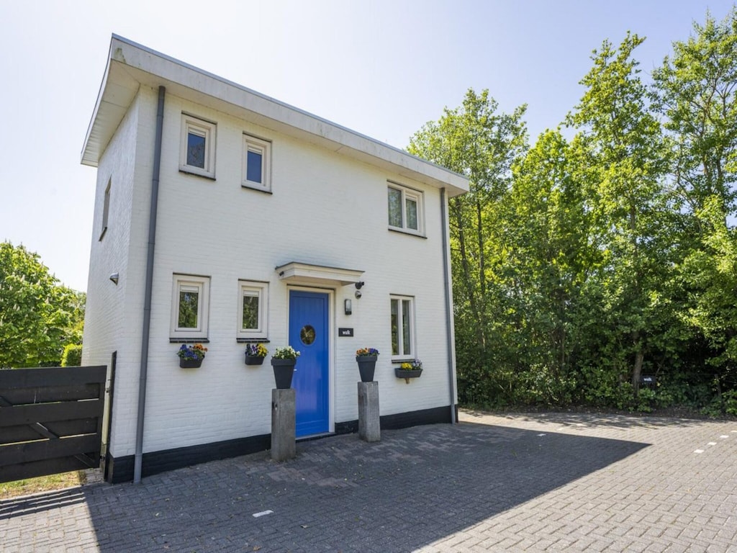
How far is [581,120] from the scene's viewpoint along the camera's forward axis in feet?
39.4

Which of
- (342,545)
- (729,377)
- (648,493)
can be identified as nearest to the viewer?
(342,545)

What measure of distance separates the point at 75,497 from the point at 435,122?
50.0 ft

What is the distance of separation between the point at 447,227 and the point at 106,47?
24.3ft

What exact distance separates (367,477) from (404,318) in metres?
4.16

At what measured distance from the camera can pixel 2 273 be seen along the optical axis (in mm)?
13539

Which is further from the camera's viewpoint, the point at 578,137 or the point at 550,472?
the point at 578,137

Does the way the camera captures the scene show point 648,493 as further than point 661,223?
No

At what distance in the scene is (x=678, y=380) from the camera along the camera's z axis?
10.3 meters

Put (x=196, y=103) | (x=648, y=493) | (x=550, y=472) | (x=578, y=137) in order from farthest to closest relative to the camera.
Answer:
(x=578, y=137)
(x=196, y=103)
(x=550, y=472)
(x=648, y=493)

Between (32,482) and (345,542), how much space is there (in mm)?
4590

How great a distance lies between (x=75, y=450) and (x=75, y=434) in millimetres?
195

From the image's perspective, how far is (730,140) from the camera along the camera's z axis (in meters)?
10.1

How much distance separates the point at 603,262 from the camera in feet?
37.8

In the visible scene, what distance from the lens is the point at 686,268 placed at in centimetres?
940

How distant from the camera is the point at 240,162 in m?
6.77

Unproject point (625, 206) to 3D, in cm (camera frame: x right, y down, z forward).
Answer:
(682, -186, 1080)

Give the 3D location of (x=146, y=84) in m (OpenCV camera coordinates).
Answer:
(-3.22, -2.78, 5.90)

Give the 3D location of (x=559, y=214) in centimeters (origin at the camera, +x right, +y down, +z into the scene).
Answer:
(531, -173, 1132)

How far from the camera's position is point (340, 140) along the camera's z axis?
786cm

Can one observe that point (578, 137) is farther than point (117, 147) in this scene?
Yes

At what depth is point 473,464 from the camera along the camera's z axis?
5805 mm

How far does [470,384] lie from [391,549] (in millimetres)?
9362
